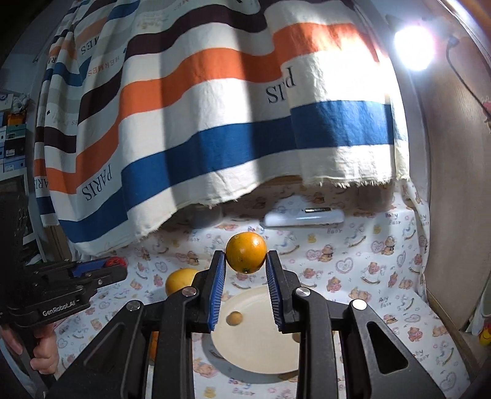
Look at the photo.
Figure out whether the cream round plate or the round orange is nearer the camera. Answer: the round orange
Edge to edge, how wide is the round orange (m)? No need to be exact. Answer: 0.03 m
